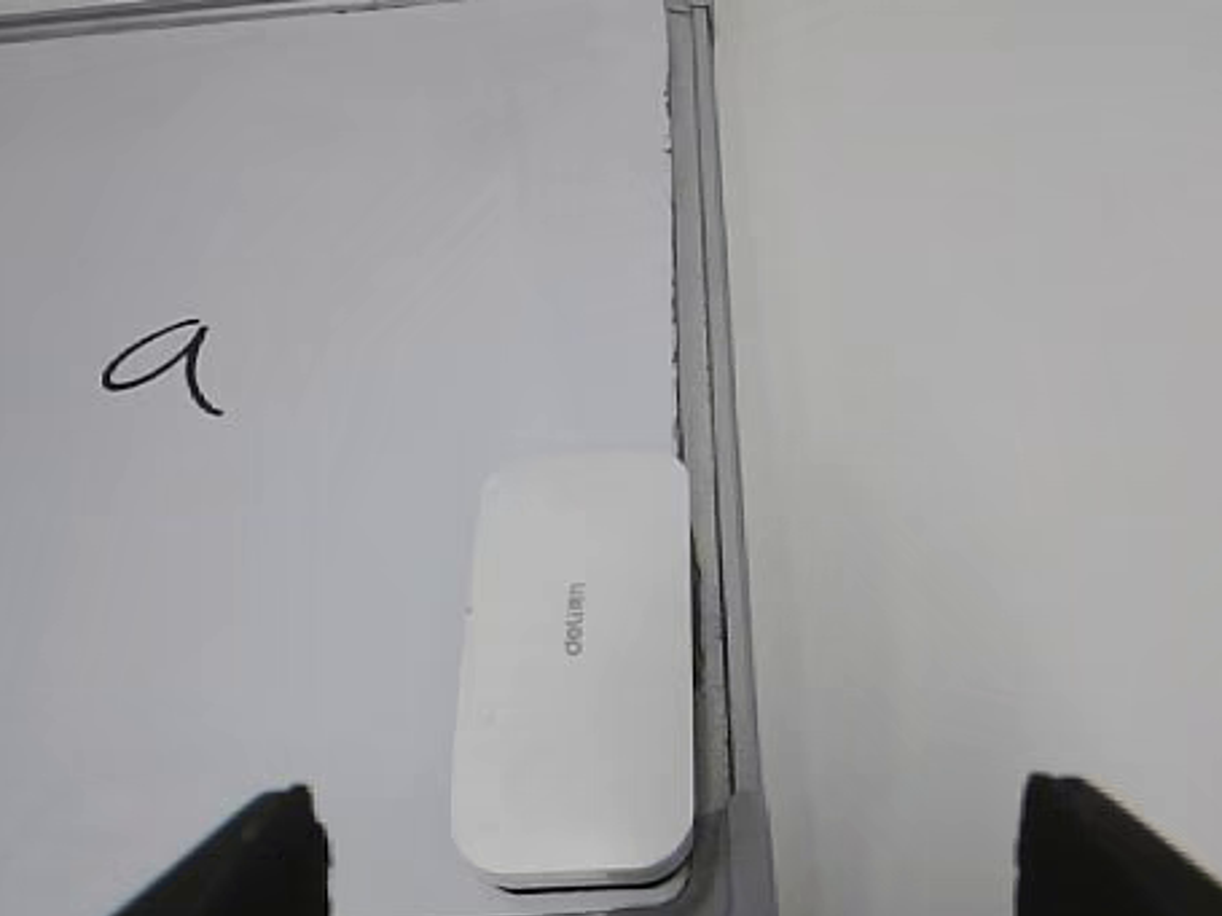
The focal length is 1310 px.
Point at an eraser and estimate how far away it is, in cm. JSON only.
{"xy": [578, 664], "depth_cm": 35.0}
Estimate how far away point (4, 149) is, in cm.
54.4
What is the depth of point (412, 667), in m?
0.380
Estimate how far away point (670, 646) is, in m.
0.349
